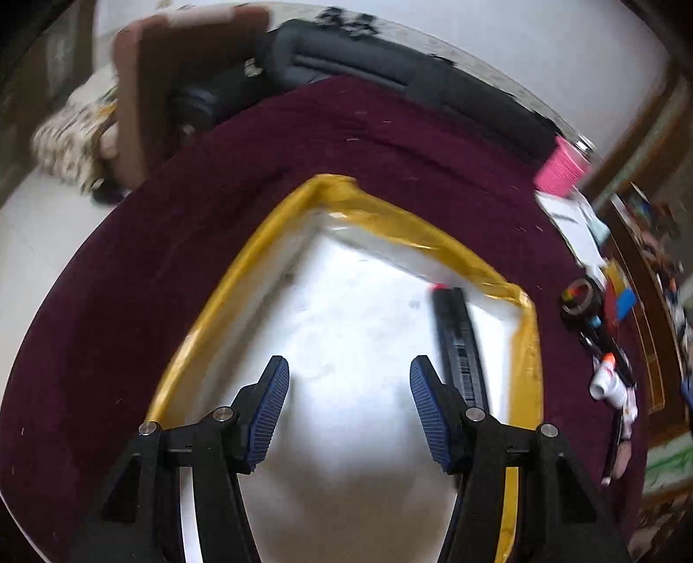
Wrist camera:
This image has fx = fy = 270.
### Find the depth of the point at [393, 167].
283 millimetres

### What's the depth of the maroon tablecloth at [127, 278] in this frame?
125 millimetres

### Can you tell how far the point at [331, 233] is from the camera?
180 millimetres

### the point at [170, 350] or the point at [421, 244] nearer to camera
the point at [170, 350]

